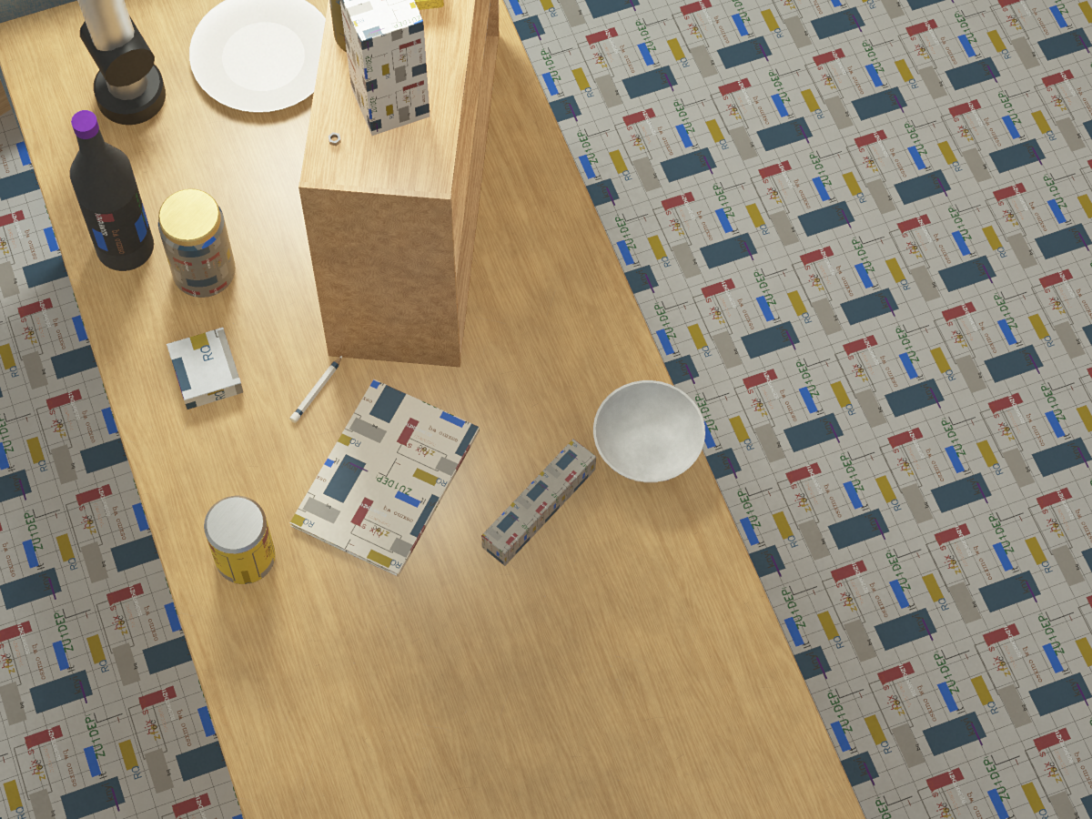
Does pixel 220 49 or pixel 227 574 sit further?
pixel 220 49

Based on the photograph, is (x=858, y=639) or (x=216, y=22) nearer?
(x=216, y=22)

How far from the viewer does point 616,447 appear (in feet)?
9.159

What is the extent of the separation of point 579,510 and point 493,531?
4.80 inches

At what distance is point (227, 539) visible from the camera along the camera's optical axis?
8.607ft

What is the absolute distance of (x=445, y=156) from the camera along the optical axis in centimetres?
249.0

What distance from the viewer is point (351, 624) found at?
2696mm

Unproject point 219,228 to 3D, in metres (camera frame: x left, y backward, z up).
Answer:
(0.406, -2.778, 0.225)

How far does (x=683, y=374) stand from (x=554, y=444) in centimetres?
85.1

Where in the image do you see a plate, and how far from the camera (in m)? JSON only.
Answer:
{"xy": [257, 53], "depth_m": 3.040}

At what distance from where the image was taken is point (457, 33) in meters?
2.560

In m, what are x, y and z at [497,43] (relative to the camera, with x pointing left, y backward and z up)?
(0.067, -3.047, 0.500)

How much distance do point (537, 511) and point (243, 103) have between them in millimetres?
721

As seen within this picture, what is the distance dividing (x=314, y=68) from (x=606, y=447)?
26.99 inches

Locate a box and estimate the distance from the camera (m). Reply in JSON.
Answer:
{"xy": [387, 61], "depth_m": 2.382}

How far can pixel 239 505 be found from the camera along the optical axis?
104.01 inches

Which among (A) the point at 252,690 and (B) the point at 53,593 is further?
(B) the point at 53,593

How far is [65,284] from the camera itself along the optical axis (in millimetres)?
3678

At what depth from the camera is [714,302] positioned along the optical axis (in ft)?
12.056
